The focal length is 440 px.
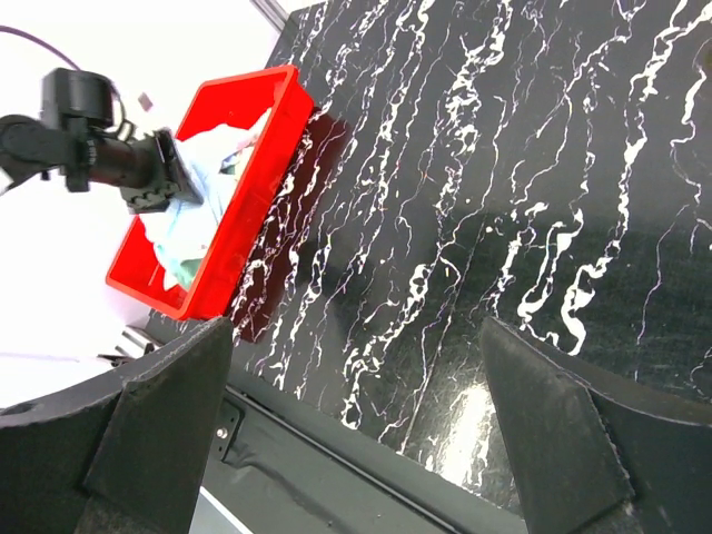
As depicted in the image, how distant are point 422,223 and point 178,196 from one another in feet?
1.121

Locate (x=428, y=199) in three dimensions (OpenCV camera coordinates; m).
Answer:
(0.085, -0.089, 0.540)

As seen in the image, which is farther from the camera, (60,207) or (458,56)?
(60,207)

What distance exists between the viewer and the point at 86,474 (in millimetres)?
71

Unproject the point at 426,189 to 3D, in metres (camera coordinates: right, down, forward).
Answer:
(0.083, -0.103, 0.548)

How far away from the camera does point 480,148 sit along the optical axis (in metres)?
0.524

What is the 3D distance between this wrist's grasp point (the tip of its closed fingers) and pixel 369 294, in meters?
0.390

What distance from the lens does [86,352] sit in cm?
80.6

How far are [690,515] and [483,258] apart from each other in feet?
1.384

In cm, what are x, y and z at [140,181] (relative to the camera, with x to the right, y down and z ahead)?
(-28.8, -11.8, 56.6)

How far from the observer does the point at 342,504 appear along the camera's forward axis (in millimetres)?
457

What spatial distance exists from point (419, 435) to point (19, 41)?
798 mm

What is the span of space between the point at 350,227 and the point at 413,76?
0.814 ft

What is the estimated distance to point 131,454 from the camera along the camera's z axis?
0.277ft

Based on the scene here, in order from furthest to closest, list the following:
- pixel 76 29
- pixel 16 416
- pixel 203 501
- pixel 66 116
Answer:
pixel 76 29, pixel 203 501, pixel 66 116, pixel 16 416

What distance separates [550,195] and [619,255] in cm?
9.5

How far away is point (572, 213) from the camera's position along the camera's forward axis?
433 millimetres

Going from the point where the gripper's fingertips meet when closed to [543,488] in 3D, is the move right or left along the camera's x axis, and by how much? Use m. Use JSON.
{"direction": "right", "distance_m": 0.045}

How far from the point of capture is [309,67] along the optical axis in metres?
0.809

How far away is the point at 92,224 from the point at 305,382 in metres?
0.517

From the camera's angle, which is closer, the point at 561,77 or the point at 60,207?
the point at 561,77

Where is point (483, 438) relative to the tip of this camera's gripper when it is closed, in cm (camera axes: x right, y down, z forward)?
(11.6, 13.6, 25.5)

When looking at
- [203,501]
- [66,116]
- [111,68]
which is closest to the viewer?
[66,116]

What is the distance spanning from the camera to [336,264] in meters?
0.589

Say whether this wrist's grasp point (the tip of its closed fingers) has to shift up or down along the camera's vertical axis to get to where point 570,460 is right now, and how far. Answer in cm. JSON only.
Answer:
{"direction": "down", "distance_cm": 1.9}

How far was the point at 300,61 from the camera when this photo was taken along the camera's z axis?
0.834 metres

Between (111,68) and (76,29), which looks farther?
(111,68)
